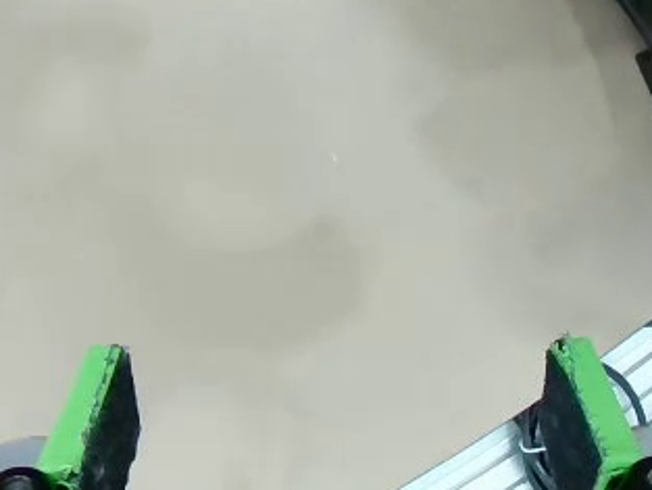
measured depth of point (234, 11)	236mm
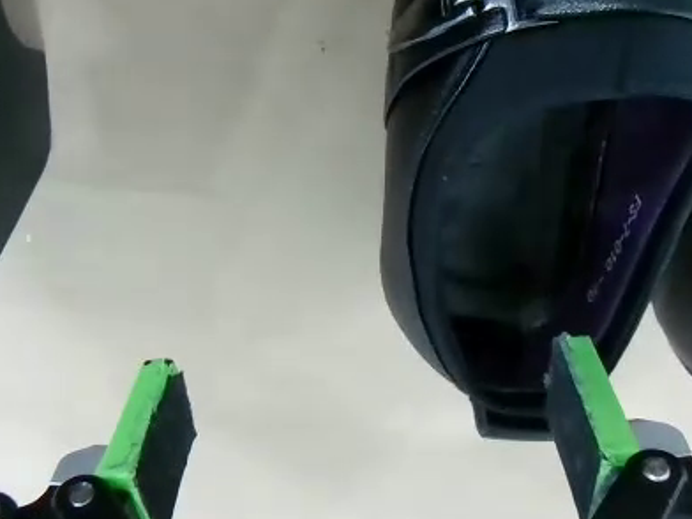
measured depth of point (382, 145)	226mm
